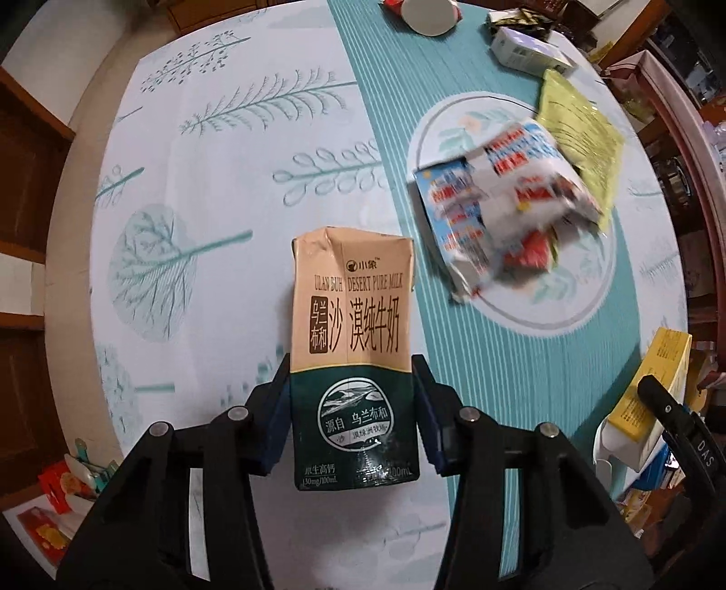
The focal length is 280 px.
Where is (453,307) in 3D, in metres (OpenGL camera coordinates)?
(0.058, -0.011, -0.158)

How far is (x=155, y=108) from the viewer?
0.168 meters

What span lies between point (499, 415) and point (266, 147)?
23.6 centimetres

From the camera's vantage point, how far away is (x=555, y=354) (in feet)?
0.509

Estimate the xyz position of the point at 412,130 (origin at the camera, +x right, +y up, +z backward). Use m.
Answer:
(0.040, 0.112, -0.173)

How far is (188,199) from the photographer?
0.159 meters

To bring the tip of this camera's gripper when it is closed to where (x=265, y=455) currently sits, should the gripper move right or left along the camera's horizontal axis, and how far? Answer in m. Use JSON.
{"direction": "left", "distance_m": 0.025}

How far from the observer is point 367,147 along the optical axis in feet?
0.554

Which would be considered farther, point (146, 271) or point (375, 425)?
point (146, 271)

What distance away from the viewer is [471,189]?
14.0 cm

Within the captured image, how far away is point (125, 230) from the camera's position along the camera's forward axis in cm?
15.4

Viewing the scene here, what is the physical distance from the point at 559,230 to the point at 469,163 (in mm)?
99

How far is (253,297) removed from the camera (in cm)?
15.4

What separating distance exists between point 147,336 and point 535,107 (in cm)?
37.9

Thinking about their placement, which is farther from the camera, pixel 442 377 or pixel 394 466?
pixel 442 377

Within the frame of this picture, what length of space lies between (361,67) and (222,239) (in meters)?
0.180

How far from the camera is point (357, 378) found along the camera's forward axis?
0.094 meters

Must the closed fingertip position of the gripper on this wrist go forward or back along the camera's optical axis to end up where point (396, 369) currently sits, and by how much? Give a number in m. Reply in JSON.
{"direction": "back", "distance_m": 0.035}

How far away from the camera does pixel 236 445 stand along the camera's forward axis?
0.061 meters

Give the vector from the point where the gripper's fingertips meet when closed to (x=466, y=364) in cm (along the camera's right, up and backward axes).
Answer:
(6.6, -1.1, -2.3)

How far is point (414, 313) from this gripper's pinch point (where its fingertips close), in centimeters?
4.7

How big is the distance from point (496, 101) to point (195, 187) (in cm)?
25.6

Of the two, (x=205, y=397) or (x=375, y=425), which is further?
(x=205, y=397)

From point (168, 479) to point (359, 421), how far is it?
0.065m

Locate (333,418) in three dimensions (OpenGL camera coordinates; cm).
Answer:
(-0.8, -4.5, -8.9)
